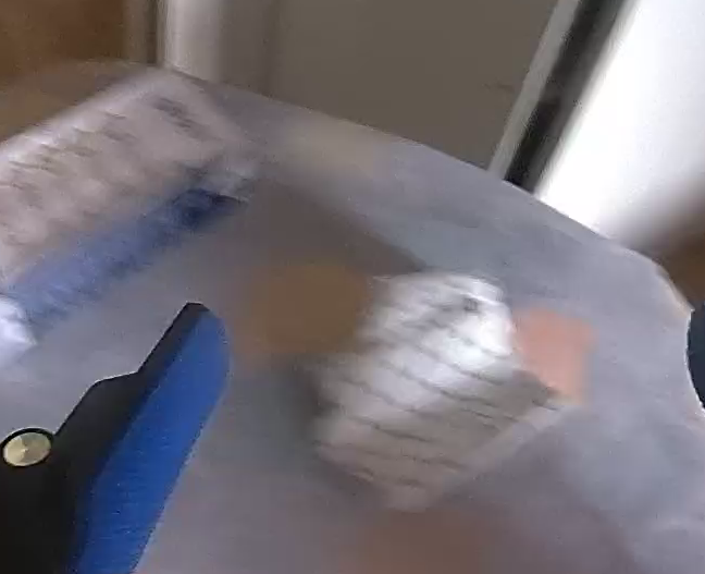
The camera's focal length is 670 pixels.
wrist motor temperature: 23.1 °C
1. How far is the surface at (405, 23) from me, looking through this camera? Answer in a sentence.
The distance from the camera to the surface at (405, 23) is 73.7 centimeters.
2. What's the depth to the point at (79, 218)? Answer in a sentence.
The point at (79, 218) appears at a camera distance of 21.3 centimeters.
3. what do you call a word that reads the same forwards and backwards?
It's called a palindrome.
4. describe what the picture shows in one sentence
A motion-blurred view of a grey tabletop with a white item with dark stripes, a pale item with a blue edge, and a blue-and-black gripper jaw at the lower left.
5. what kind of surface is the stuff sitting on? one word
Table
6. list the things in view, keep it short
blue-and-black gripper jaw, white striped item, pale item with blue edge, small orange-pink patch, grey tabletop
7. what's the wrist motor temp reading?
23.1 °C
